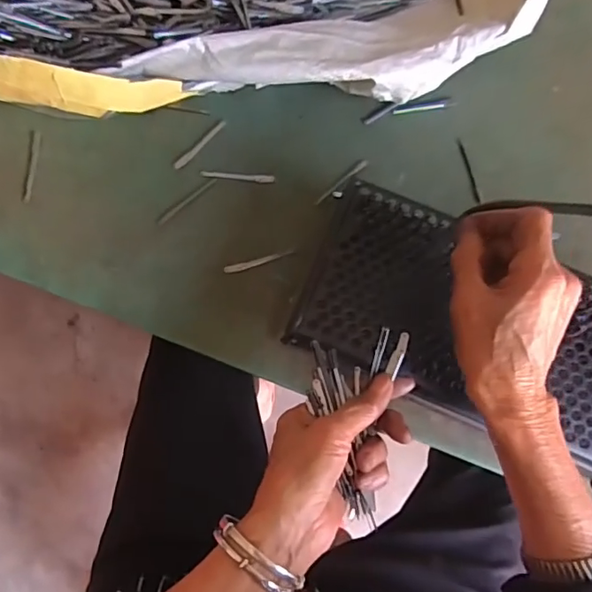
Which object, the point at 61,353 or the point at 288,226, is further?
the point at 61,353

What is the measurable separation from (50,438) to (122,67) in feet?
2.420

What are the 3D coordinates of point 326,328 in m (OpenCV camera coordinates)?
(0.022, 0.026, 0.401)

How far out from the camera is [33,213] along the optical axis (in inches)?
17.77

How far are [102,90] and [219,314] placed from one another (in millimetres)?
219

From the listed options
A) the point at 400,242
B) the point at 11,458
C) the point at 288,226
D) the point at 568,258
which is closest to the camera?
the point at 400,242

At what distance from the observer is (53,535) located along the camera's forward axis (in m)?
0.877

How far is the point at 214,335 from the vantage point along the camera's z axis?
0.456 metres

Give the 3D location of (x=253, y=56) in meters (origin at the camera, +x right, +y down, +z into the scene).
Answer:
(-0.039, -0.206, 0.476)

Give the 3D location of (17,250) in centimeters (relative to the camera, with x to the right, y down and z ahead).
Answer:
(-24.7, -4.0, 44.1)

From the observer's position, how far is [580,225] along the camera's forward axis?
0.533 m

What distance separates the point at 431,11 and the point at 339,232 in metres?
0.290

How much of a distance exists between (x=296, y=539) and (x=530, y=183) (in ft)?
1.420

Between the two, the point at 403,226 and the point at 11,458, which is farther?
the point at 11,458

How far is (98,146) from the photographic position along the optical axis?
0.477 meters

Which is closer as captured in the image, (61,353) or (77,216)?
(77,216)

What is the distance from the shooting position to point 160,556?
440 millimetres

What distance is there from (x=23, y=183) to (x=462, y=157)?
1.360ft

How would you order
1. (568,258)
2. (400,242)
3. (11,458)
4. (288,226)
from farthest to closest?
(11,458) → (568,258) → (288,226) → (400,242)

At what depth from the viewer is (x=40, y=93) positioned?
457mm

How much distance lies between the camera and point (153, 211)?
1.554 ft

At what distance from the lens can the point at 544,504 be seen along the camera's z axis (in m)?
0.333

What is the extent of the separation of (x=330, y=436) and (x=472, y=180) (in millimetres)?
328
